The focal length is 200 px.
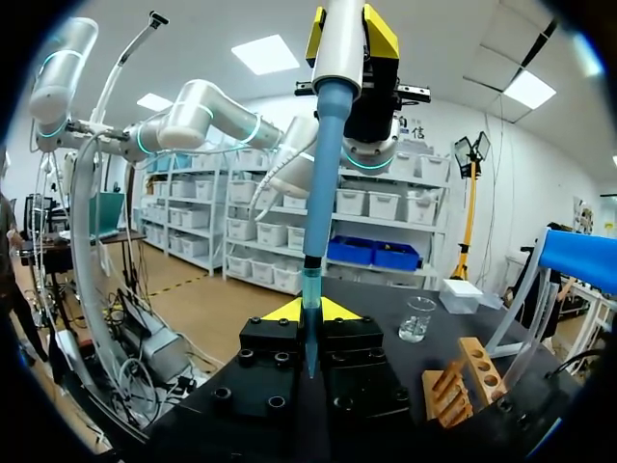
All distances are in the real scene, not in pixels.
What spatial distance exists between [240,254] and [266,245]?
1.668ft

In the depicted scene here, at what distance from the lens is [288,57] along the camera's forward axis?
5.392ft

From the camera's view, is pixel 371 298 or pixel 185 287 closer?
pixel 371 298

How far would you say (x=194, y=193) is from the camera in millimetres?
2752

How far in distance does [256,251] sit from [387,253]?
59.86 inches

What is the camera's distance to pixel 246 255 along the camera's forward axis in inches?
92.87

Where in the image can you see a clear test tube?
(310, 332)

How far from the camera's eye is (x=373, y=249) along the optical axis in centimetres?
174.5

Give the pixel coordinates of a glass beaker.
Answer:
(415,320)

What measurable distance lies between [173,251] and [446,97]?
14.747ft

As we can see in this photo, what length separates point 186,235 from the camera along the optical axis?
2.792 meters

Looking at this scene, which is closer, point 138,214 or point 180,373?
point 180,373

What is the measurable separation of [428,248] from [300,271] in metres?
1.498

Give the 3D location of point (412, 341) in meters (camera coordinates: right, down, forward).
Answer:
(0.202, 0.237, 0.328)

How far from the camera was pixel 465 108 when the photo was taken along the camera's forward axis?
180.3cm

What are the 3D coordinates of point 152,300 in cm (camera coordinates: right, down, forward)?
(-154.3, 72.4, 141.3)

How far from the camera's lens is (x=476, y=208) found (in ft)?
6.067

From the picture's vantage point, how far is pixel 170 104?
251.8 cm

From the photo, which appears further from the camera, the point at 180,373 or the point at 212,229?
the point at 212,229
